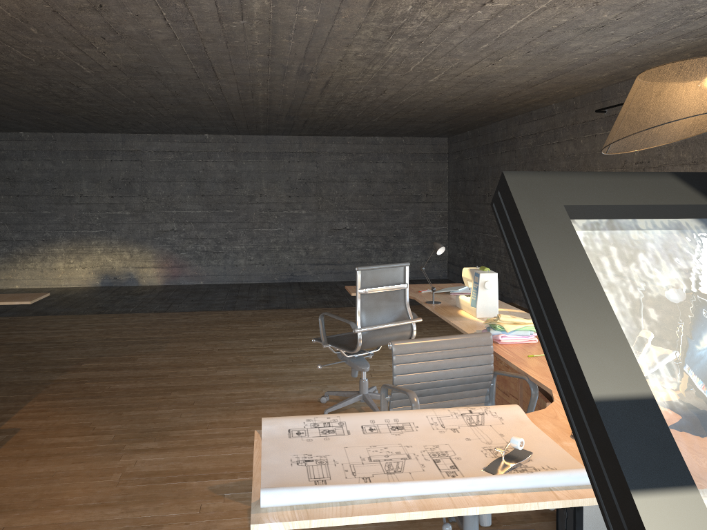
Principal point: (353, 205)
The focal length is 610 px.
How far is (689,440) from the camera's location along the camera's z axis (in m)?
16.0

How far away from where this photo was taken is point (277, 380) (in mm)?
4802

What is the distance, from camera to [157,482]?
3.10m

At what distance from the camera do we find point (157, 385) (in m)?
4.69

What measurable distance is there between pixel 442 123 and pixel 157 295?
5.09 metres

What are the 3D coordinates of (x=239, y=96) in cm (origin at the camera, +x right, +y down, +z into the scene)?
(-122, -117, 652)

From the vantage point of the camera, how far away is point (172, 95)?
6421 mm

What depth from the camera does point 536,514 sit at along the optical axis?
278 centimetres

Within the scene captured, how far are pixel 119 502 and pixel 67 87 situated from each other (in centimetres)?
433

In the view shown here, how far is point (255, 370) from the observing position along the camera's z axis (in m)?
5.09

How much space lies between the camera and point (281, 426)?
187 centimetres

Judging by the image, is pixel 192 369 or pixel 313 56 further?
pixel 192 369

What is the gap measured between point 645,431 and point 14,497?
352cm

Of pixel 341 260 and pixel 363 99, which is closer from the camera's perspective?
pixel 363 99

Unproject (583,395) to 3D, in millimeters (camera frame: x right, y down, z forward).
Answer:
(72, 60, 192)

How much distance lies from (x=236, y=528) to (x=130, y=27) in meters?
2.93

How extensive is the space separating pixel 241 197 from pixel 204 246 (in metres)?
1.06

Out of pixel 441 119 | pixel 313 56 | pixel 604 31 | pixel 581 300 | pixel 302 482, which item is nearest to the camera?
pixel 581 300

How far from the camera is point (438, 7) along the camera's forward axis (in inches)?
135

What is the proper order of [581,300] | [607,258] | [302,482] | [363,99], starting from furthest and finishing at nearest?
[607,258], [363,99], [302,482], [581,300]

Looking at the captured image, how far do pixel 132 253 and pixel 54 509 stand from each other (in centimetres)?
797

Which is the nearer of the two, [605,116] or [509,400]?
[509,400]

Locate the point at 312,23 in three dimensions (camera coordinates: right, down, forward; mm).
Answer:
(-253, -1120, 3748)
